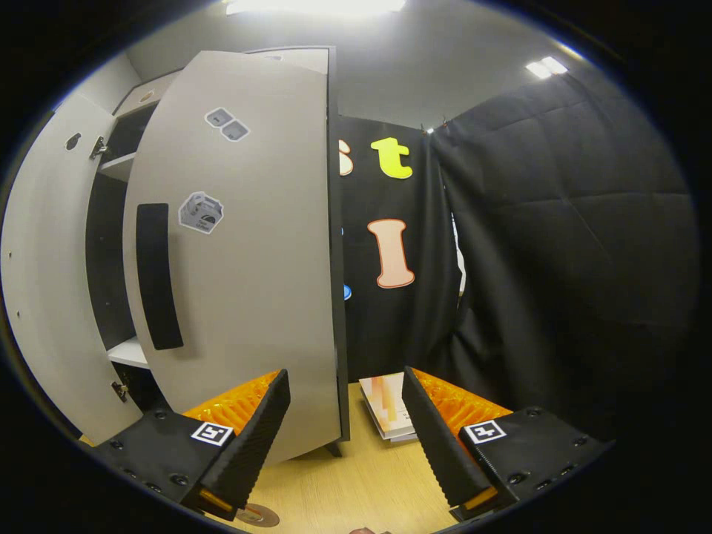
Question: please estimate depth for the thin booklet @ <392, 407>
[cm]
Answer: 48.7 cm.

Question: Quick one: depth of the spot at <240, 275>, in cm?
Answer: 25.4 cm.

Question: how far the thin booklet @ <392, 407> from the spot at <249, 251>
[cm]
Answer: 52.6 cm.

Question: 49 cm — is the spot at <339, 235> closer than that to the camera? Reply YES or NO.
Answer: YES.

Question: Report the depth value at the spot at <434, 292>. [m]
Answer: 1.007 m.

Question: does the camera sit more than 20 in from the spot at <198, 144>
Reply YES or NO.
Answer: NO.

